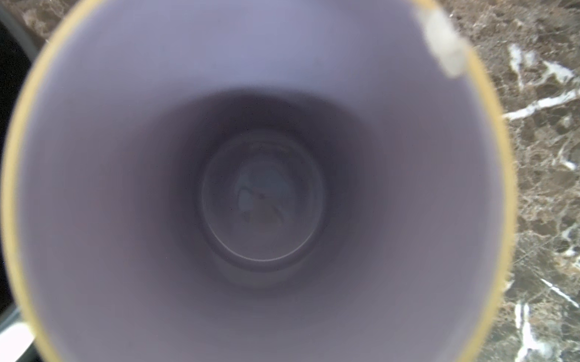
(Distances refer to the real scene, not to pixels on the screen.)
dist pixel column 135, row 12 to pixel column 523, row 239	232 millimetres
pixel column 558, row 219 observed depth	179 millimetres
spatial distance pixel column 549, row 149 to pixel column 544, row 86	38 millimetres
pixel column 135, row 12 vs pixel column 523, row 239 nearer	Pixel column 135, row 12
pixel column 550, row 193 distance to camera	179 millimetres
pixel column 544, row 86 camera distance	179 millimetres
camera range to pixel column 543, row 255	178 millimetres
